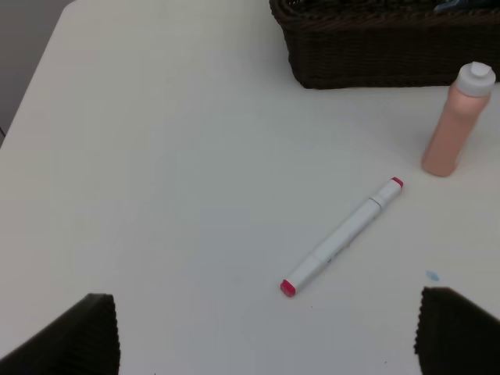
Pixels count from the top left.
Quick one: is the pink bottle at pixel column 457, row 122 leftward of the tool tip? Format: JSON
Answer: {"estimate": false}
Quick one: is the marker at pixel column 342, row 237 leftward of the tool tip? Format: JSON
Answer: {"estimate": false}
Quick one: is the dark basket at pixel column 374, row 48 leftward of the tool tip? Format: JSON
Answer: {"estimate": false}
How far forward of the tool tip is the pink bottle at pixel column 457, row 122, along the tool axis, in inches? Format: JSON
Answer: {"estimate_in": 10.3}
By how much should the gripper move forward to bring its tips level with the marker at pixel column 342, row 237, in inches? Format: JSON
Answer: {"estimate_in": 9.3}
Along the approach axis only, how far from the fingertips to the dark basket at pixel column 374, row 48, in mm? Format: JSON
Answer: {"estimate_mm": 363}
